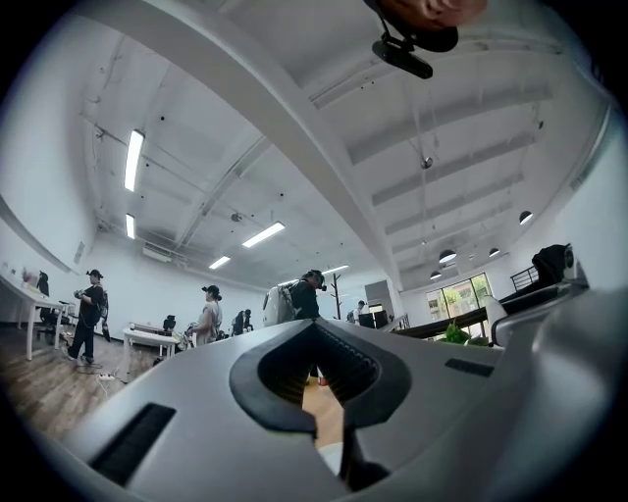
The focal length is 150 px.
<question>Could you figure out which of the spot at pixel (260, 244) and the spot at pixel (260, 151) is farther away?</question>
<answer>The spot at pixel (260, 244)</answer>
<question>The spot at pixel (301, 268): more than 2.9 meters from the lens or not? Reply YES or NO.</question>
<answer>YES</answer>
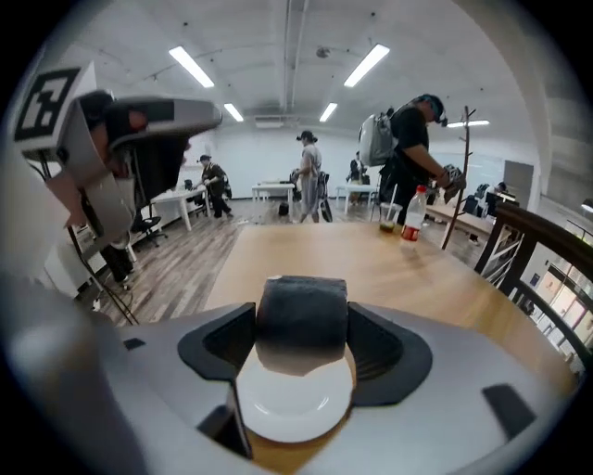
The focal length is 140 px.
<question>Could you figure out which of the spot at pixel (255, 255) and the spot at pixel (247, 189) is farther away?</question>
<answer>The spot at pixel (247, 189)</answer>
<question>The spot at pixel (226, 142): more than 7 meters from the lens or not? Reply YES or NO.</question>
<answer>NO</answer>
